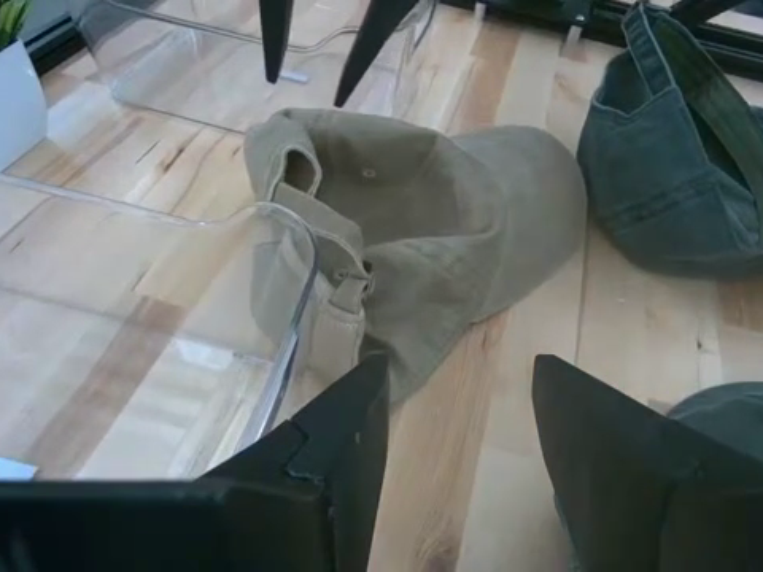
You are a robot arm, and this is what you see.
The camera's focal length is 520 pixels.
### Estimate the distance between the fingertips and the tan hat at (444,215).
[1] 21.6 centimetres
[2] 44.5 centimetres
1

